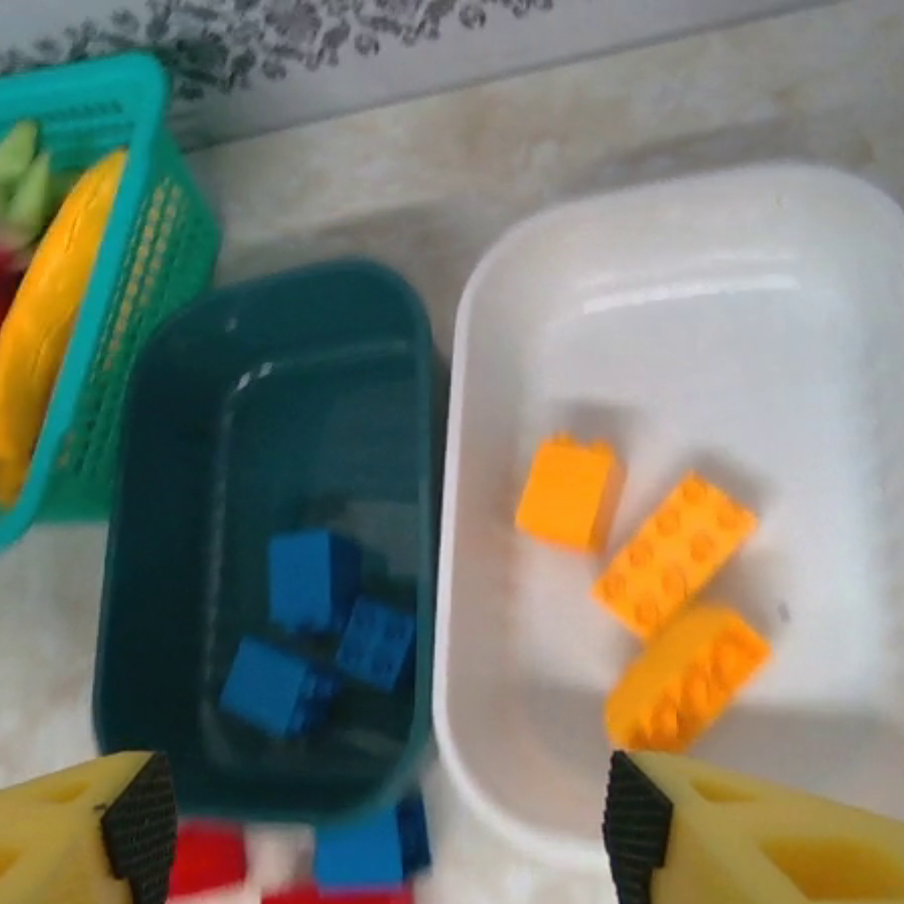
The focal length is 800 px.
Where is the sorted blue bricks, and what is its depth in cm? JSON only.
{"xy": [270, 685], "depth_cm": 35.4}
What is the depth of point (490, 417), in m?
0.339
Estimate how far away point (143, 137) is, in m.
0.381
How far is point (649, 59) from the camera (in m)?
0.393
